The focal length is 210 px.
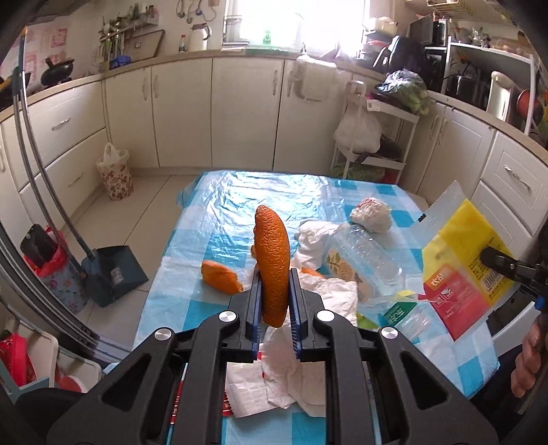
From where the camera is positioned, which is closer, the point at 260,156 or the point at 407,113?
the point at 407,113

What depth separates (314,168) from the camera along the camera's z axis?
4.006ft

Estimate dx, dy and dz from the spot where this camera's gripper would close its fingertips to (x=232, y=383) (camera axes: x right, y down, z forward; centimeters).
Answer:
(-3.3, 10.1, 0.7)

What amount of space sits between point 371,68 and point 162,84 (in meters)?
1.208

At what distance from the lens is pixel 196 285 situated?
23.0 cm

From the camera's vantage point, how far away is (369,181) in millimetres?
1022

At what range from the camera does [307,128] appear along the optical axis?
3.485ft

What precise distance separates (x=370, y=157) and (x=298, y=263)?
875 millimetres

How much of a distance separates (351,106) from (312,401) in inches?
41.41

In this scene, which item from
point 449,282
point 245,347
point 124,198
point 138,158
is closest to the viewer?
point 245,347

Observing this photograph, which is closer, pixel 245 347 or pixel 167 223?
pixel 245 347

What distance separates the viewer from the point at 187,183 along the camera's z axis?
121.3cm

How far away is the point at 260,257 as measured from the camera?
11.4cm

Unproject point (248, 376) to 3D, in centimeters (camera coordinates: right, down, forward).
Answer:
(-2.1, 13.4, 14.7)

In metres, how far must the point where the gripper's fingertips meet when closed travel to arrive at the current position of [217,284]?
0.119

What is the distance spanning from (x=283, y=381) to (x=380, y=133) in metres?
1.030

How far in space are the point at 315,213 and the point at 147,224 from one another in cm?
88.9

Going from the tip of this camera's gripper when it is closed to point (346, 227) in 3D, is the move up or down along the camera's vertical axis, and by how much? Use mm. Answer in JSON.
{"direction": "up", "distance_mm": 29}

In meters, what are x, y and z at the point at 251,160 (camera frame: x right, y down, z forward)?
(-0.124, -0.365, 1.207)

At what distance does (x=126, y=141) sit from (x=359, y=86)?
53.50 inches

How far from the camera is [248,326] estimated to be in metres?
0.074

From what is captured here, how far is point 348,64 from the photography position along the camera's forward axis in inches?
32.45

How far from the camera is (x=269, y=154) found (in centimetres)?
117.6

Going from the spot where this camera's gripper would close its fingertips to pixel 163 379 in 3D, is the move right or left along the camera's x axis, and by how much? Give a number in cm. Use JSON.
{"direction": "left", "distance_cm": 3.5}

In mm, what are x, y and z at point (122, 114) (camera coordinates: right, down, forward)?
(-928, -663, 927)

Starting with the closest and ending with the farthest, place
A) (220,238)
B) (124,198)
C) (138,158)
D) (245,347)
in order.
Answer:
(245,347), (220,238), (124,198), (138,158)

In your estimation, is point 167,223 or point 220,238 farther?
point 167,223
